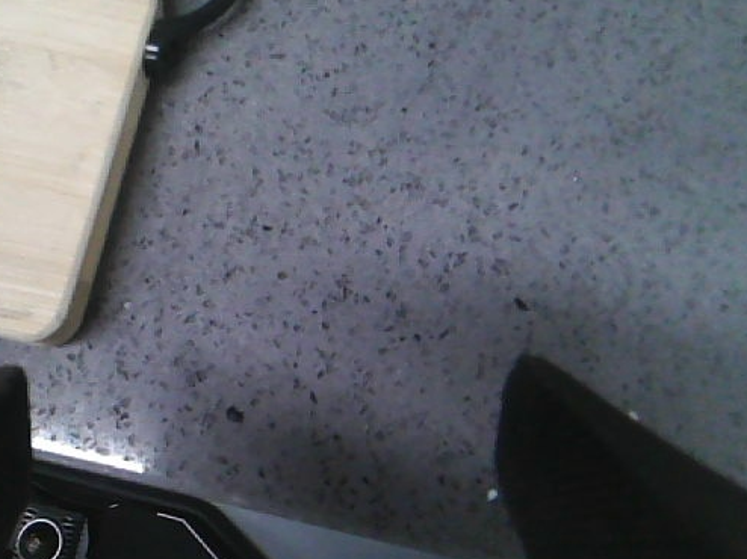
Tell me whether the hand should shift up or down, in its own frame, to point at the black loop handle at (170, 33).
Up.
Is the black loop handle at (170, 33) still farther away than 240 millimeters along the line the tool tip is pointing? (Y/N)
N.
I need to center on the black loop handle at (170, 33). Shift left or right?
left
